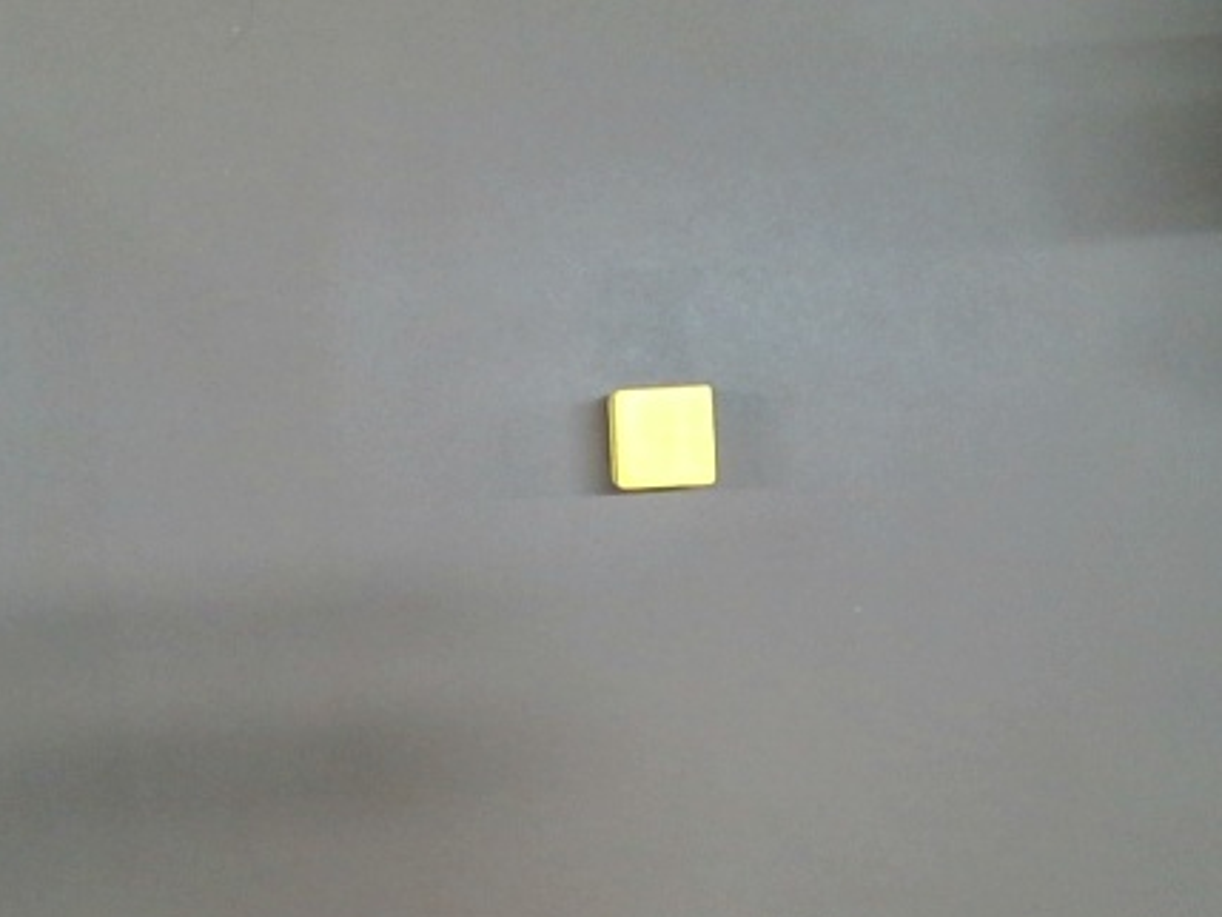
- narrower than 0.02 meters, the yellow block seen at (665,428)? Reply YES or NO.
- NO
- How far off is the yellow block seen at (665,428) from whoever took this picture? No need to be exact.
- About 22 inches from the camera.
